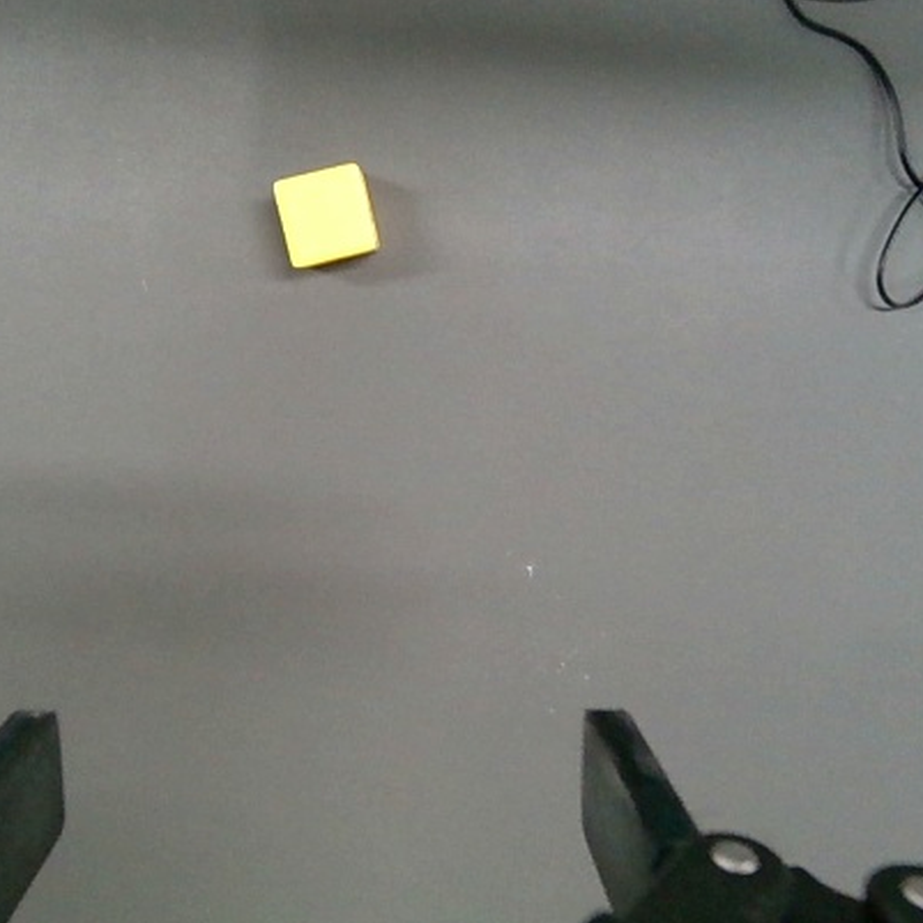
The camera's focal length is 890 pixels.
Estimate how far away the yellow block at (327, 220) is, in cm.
49.4
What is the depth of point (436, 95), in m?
0.54
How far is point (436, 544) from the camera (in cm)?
58.9
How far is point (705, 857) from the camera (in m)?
0.10
